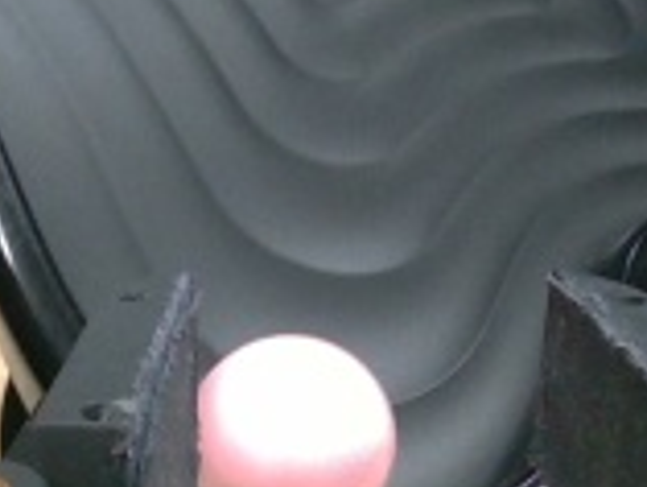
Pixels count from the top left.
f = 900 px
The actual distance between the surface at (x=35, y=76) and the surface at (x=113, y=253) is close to 0.04 m.
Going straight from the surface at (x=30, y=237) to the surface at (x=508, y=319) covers 0.10 m.
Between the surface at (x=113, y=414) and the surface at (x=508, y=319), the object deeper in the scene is the surface at (x=508, y=319).
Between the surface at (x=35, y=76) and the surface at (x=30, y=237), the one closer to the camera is the surface at (x=30, y=237).
